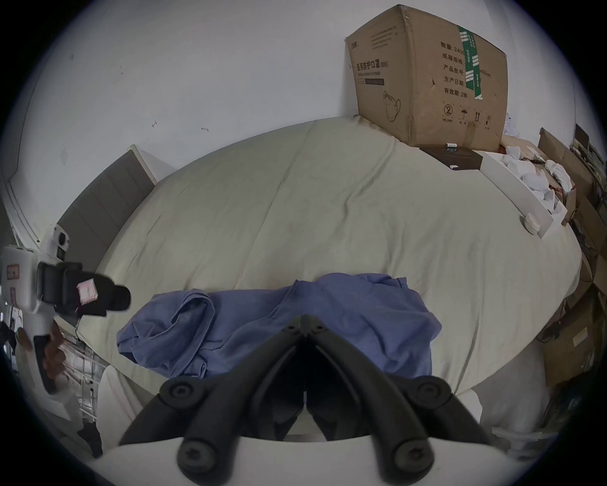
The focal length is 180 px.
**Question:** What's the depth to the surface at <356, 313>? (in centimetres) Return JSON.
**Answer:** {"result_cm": 15}

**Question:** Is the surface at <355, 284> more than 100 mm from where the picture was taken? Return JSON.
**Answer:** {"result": true}

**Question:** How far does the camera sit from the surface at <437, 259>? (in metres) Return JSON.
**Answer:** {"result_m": 0.22}

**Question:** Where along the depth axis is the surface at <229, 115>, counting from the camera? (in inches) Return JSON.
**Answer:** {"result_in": 33}

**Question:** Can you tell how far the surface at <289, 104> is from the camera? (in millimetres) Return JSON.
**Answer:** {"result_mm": 827}

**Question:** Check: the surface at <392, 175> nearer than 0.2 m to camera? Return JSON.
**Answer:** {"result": false}

